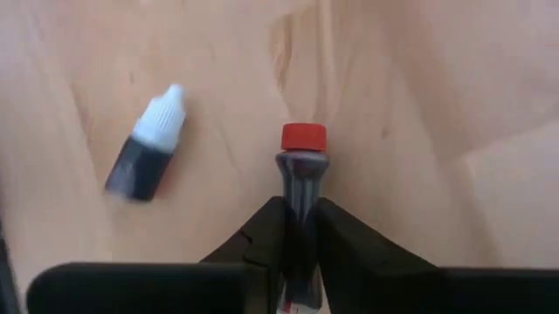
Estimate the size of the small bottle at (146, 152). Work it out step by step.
True span ≈ 4.9 cm
Endpoints: (126, 196), (179, 84)
Apparent span = √((179 − 126)² + (196 − 84)²) = 124 px
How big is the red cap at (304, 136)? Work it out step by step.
True span ≈ 1.4 cm
Endpoints: (282, 135), (326, 138)
Apparent span = √((326 − 282)² + (138 − 135)²) = 44 px
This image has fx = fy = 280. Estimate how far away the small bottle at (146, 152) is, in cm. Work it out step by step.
Depth = focal length × true span / apparent span = 280 × 4.9 / 124 = 11.1 cm
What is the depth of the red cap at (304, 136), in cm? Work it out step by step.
Depth = focal length × true span / apparent span = 280 × 1.4 / 44 = 8.9 cm
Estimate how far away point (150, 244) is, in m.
0.117
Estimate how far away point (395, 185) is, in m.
0.105
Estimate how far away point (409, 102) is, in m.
0.106
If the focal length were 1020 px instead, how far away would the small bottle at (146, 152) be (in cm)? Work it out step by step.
Depth = focal length × true span / apparent span = 1020 × 4.9 / 124 = 40.3 cm
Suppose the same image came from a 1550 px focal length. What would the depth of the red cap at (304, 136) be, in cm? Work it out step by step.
Depth = focal length × true span / apparent span = 1550 × 1.4 / 44 = 49.3 cm
